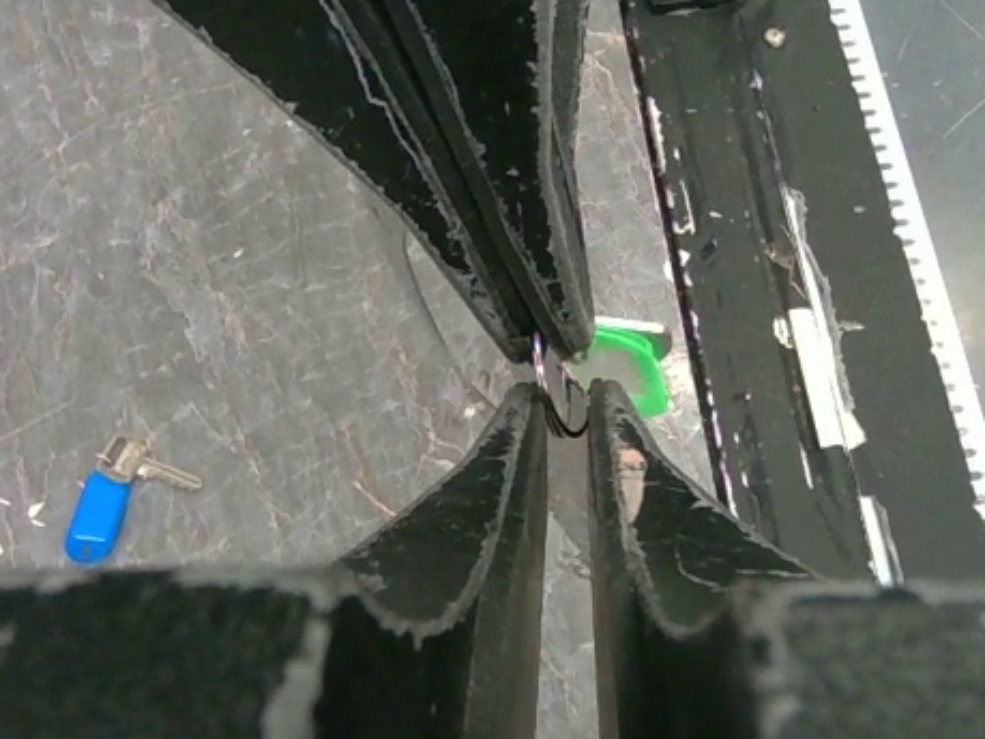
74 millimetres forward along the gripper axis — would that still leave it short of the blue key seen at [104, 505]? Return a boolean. True
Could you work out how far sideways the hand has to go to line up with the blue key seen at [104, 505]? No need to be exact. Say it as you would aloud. Two hundred twenty-four millimetres to the left
